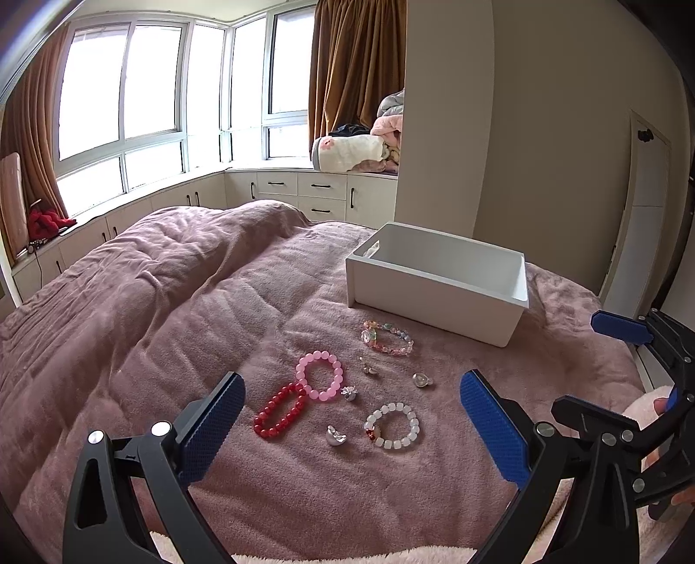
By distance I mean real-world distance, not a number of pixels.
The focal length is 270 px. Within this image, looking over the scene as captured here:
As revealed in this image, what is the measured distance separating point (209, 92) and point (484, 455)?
3.246 meters

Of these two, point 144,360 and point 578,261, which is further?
point 578,261

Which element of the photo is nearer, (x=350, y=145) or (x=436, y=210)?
(x=436, y=210)

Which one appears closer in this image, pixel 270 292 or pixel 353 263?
pixel 353 263

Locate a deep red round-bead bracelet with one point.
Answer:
(279, 411)

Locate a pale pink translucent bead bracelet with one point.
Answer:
(319, 375)

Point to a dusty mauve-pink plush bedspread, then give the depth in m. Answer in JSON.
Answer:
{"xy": [174, 304], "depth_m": 0.413}

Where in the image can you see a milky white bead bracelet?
[392, 426]

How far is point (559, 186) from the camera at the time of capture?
88.1 cm

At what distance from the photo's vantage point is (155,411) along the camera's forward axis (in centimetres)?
24.6

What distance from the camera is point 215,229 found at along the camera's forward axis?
24.09 inches

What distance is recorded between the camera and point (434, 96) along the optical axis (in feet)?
2.754

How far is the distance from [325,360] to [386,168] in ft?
4.727

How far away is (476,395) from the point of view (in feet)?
0.311

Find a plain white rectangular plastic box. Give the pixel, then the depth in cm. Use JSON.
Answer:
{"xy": [439, 284], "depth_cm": 36.9}

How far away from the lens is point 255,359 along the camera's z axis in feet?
1.173

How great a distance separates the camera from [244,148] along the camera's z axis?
234.6cm

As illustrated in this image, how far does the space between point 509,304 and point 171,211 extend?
120.6cm

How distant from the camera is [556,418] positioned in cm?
10.1

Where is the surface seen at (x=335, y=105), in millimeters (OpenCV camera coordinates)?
(-112, -1466, 1622)

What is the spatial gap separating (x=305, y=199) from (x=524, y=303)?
165.2 cm

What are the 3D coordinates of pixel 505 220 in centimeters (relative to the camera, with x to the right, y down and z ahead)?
(74.7, -38.1, 108.7)
